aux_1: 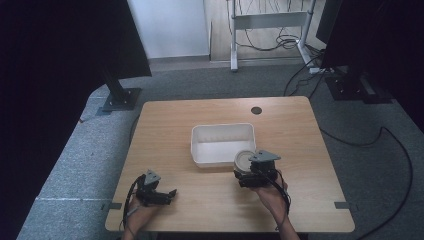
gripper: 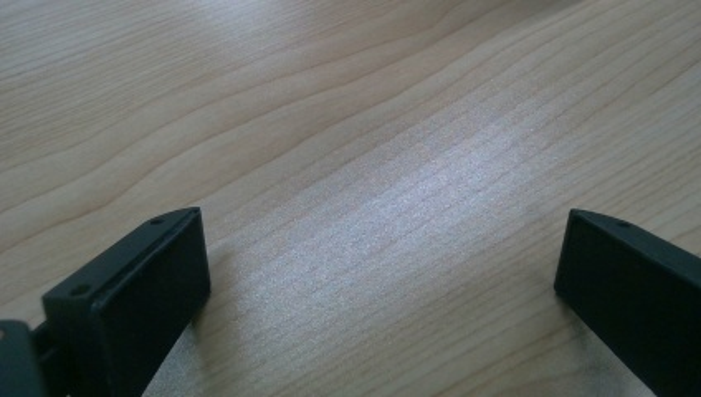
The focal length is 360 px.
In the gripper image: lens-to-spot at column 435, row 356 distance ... 8.9 centimetres
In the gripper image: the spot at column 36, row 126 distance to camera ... 12.0 centimetres
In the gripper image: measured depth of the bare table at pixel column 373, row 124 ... 12.1 centimetres
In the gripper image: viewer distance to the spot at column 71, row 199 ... 10.8 centimetres
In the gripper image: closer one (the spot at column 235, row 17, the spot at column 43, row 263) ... the spot at column 43, row 263
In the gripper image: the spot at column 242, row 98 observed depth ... 12.6 centimetres
